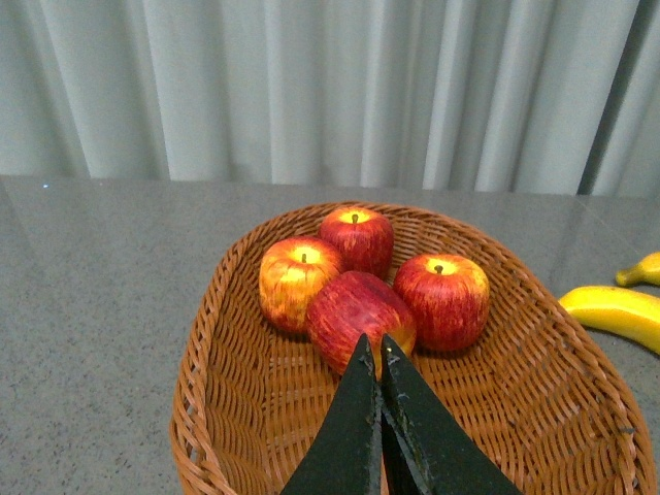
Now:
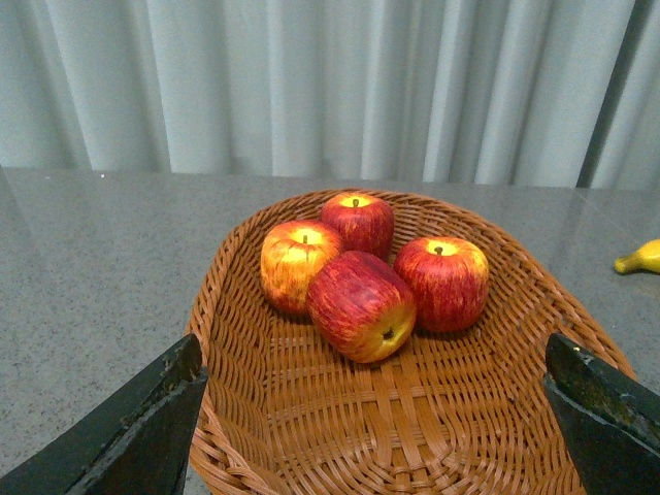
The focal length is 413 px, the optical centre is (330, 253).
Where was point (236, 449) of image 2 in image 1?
[234, 486]
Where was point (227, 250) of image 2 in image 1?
[225, 268]
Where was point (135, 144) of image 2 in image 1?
[134, 151]
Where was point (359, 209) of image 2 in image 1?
[358, 226]
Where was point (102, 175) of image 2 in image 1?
[101, 184]
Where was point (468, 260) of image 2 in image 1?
[468, 280]
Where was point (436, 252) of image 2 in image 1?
[436, 271]
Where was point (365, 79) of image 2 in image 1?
[365, 86]
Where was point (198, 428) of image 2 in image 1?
[195, 465]
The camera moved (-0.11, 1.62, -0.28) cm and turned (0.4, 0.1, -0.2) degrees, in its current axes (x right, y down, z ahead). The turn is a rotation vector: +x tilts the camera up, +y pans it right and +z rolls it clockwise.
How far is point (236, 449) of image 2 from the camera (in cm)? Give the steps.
Same point in image 1: (234, 486)
Lens distortion: small
With the camera's turn undone = (234, 486) rotated by (-0.4, -0.1, 0.2) degrees = (232, 490)
Disparity in y = 490 - 449 = 41 px
Pixels from centre = 490 - 253 = 237 px
Depth = (focal length · move down - pixels from centre · move ahead) / disparity = (413 · 1.62 - 237 · (-0.28)) / 41 = (669.06 - (-66.36)) / 41 = 735.42 / 41 = 17.9 cm
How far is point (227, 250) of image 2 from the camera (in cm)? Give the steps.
Same point in image 1: (225, 268)
Lens distortion: small
With the camera's turn undone = (225, 268) rotated by (-0.4, -0.1, 0.2) degrees = (224, 271)
Disparity in y = 271 - 250 = 21 px
Pixels from centre = 271 - 253 = 18 px
Depth = (focal length · move down - pixels from centre · move ahead) / disparity = (413 · 1.62 - 18 · (-0.28)) / 21 = (669.06 - (-5.04)) / 21 = 674.1 / 21 = 32.1 cm
